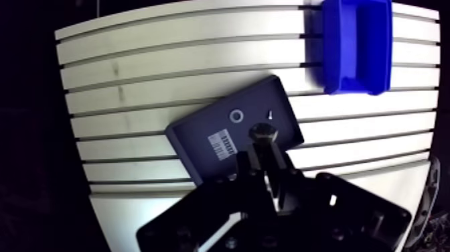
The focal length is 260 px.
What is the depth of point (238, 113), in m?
0.44
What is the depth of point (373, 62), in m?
0.37
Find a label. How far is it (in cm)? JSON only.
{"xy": [221, 143], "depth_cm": 45.5}
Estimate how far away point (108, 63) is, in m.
0.42
